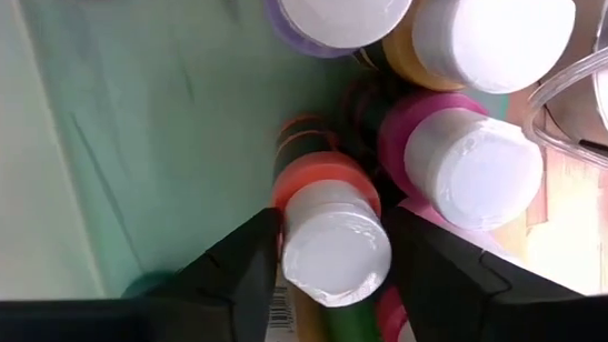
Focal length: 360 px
Say the depth of the orange bottle near 325,175. Use centimeters.
=> about 10.2 centimeters
Say the depth of the surface at 482,303. Use centimeters.
=> about 5.9 centimeters
Say the depth of the surface at 61,23. Use centimeters.
=> about 15.0 centimeters
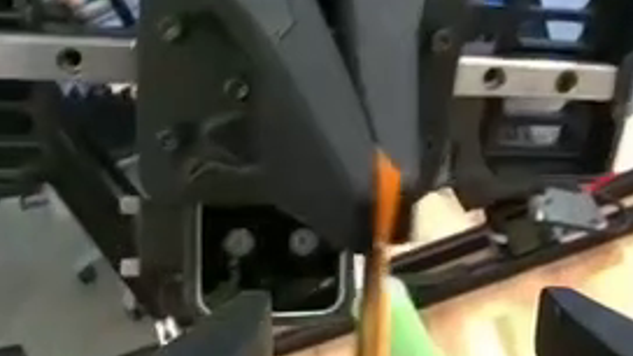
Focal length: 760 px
Say the depth of the thin paintbrush near 371,333. Use centimeters.
=> about 11.4 centimeters
Say the depth of the surface at 322,347. Use centimeters.
=> about 81.7 centimeters
Say the depth of the surface at 191,275. Use centimeters.
=> about 20.6 centimeters
